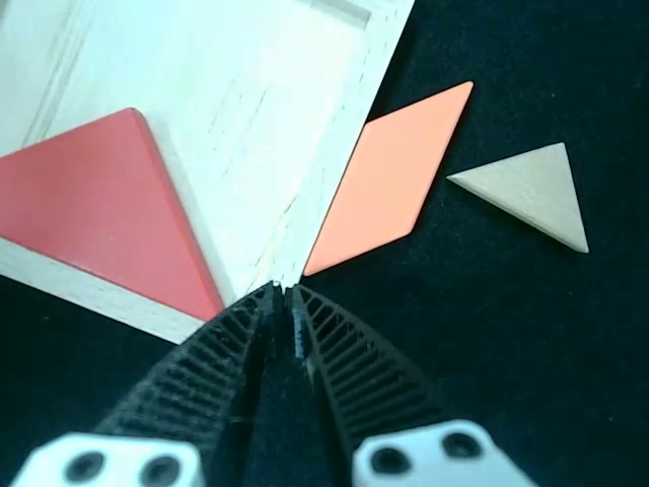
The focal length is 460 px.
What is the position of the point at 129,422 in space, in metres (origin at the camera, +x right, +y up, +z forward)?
(-0.034, -0.033, 0.083)

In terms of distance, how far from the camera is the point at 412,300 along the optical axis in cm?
14.6

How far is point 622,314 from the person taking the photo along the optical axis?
15.0 cm

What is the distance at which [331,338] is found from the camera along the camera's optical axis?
10.6cm

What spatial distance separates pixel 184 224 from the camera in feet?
0.44

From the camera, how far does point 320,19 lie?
13.5 centimetres

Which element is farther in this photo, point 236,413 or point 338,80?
point 338,80

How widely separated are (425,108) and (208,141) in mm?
64

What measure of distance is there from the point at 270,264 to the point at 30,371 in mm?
79

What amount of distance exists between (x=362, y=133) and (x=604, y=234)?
3.34 inches

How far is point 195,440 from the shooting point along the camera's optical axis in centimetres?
8.0

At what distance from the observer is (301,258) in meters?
0.14

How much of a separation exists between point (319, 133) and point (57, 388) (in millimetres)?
111

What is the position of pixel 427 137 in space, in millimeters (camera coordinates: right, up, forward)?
(32, 29, 134)

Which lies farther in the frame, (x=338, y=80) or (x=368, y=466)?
(x=338, y=80)

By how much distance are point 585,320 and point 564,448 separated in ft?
0.14

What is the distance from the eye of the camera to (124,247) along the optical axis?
5.22 inches

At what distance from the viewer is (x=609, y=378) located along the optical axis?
0.497 ft

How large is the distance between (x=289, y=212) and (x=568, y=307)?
0.10 m

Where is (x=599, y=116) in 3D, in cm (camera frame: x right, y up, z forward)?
(8.8, 3.8, 14.4)

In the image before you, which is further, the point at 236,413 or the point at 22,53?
the point at 22,53
